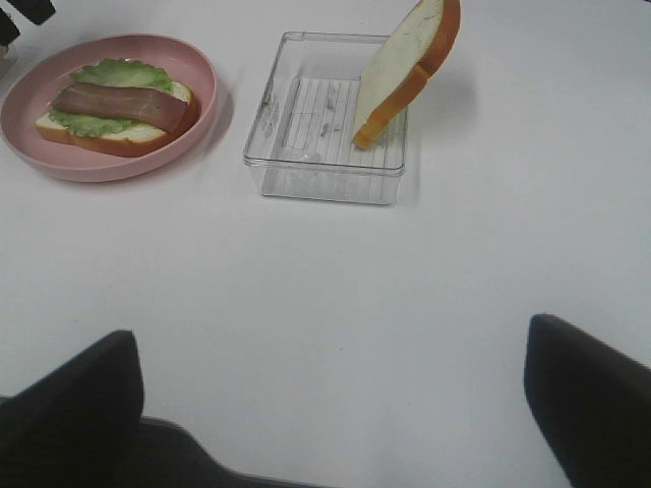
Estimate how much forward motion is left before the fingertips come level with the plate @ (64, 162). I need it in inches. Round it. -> Close to 14 inches.
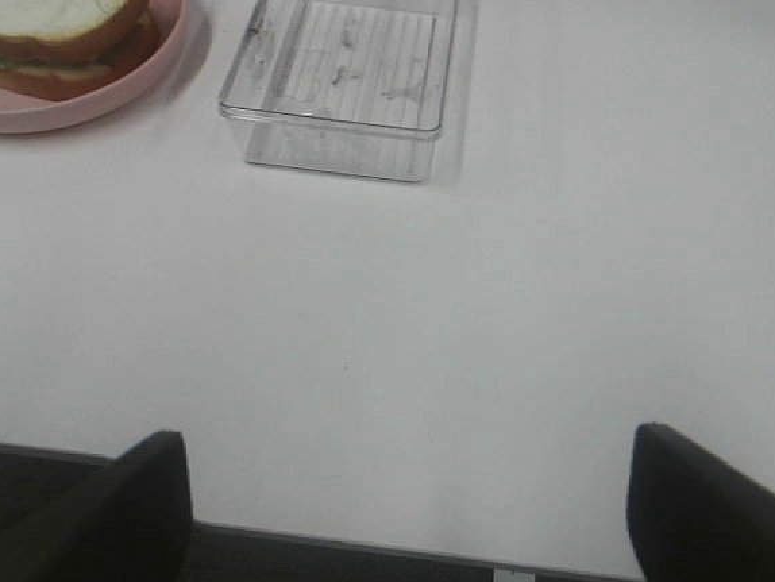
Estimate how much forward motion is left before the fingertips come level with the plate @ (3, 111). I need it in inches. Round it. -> Close to 13 inches.
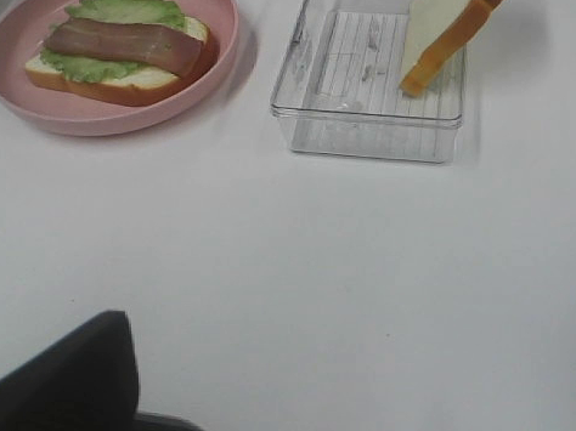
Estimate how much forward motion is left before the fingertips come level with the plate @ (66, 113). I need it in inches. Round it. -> Close to 15 inches.
